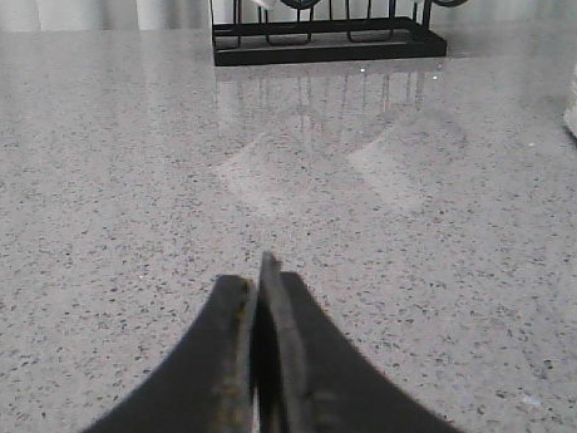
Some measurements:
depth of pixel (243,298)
Roughly 0.109 m.
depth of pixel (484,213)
Roughly 0.321 m.
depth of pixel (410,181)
Roughly 0.355 m.
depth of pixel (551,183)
Roughly 0.352 m.
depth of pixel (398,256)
Roughly 0.285 m.
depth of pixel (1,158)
Roughly 0.383 m.
